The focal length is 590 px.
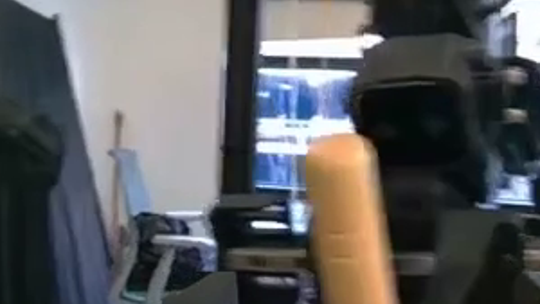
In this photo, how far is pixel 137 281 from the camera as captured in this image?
9.222 feet

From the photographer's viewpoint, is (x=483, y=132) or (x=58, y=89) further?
(x=58, y=89)

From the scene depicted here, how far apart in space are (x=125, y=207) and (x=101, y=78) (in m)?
1.072

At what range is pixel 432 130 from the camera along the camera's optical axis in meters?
0.227

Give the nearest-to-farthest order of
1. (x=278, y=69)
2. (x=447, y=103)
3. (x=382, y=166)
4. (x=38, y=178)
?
(x=447, y=103)
(x=382, y=166)
(x=38, y=178)
(x=278, y=69)

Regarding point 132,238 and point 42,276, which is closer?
point 42,276

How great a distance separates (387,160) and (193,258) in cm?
263.3

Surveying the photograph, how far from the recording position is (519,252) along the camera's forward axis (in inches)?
7.93

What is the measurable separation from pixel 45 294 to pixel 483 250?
65.7cm

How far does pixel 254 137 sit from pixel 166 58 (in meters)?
3.149

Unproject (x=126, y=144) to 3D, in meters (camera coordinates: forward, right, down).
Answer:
(3.669, -0.858, -0.037)

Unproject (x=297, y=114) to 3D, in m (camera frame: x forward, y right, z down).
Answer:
(3.980, 0.201, -0.251)

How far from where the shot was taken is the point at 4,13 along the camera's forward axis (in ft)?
9.240

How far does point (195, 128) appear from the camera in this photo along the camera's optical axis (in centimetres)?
368.7

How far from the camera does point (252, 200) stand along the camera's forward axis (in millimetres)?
257

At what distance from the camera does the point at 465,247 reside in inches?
7.84

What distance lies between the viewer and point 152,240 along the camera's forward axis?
276.2cm

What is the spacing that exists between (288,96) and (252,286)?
3.743 m

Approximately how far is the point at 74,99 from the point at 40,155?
2.899 metres

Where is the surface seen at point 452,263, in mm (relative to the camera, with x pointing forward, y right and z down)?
(195, 64, 39)

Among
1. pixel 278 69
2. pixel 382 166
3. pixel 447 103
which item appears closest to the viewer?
pixel 447 103

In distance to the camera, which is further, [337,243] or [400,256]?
[400,256]

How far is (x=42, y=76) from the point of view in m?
3.134
